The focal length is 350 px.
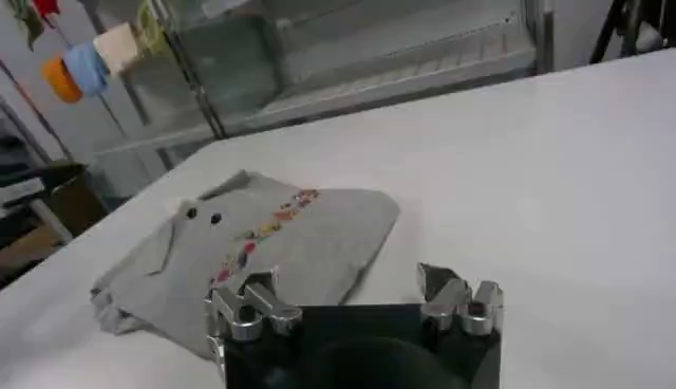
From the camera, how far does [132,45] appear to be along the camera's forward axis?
1250mm

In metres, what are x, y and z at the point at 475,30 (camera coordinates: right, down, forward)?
(0.447, -0.572, 1.162)

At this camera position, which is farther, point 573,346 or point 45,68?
point 45,68

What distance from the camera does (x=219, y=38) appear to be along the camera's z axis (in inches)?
46.32

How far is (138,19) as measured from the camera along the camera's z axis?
116.9 centimetres

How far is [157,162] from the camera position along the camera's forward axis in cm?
207.7

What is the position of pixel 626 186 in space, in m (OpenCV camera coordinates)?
(0.220, -0.011, 0.268)

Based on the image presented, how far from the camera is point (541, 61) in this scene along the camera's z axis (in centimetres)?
75.4

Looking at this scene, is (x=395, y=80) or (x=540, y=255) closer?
(x=540, y=255)

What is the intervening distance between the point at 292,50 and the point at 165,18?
53.0 cm

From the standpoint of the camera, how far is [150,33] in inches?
45.33

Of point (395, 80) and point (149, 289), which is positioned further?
point (395, 80)

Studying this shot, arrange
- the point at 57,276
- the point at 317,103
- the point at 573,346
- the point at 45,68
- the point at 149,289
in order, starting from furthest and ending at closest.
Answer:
the point at 45,68 > the point at 317,103 > the point at 57,276 > the point at 149,289 > the point at 573,346

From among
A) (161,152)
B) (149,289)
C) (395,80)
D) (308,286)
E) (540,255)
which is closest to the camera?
(540,255)

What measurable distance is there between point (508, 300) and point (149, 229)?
1.613ft

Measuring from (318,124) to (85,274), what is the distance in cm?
44.3

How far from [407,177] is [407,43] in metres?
1.040

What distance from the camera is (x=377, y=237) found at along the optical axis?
31.2cm

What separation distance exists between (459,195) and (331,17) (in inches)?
46.99

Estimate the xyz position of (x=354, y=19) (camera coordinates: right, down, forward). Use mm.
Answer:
(44, -665, 1277)

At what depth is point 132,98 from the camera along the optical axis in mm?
1893

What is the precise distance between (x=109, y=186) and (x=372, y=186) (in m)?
2.590

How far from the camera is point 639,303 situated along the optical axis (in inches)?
7.51
